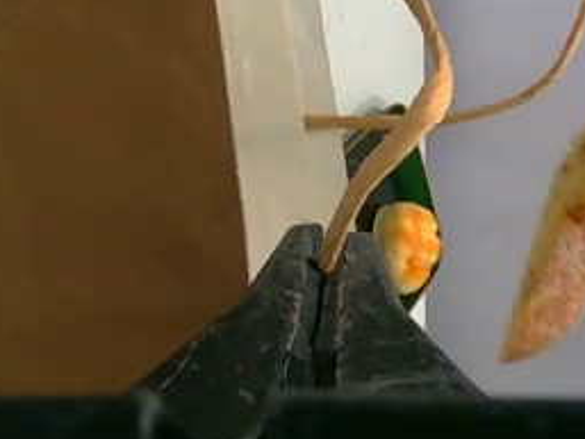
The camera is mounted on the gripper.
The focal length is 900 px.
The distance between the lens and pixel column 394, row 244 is 78.9 centimeters.
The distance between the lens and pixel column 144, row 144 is 18.4 centimeters.
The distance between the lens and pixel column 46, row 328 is 19.7 centimeters.
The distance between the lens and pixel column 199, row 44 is 17.7 centimeters.
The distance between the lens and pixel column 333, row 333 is 9.9 centimeters.
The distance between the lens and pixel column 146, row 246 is 18.8 centimeters.
